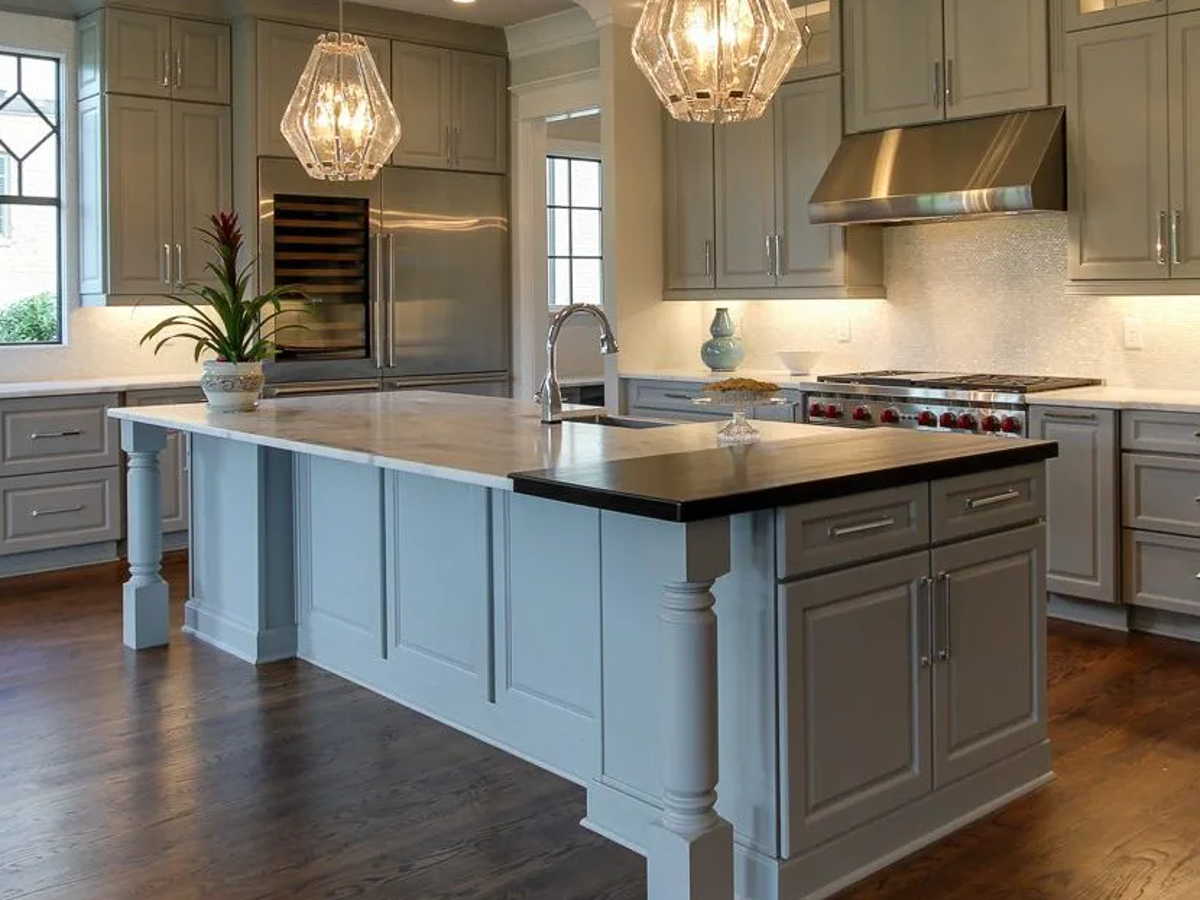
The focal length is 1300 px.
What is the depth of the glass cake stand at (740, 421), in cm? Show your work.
Opposite edges: (693, 401), (787, 402)
Actual size ≈ 23.3 cm
Size in pixels = sqrt((787 - 693)^2 + (402 - 401)^2) = 94 px
Distance from the camera = focal length * actual size / size in pixels = 1300 * 23.3 / 94 = 322.2 cm
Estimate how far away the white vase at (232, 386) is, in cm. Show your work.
Opposite edges: (200, 381), (264, 381)
Actual size ≈ 21.7 cm
Size in pixels = 264 - 200 = 64 px
Distance from the camera = focal length * actual size / size in pixels = 1300 * 21.7 / 64 = 440.8 cm
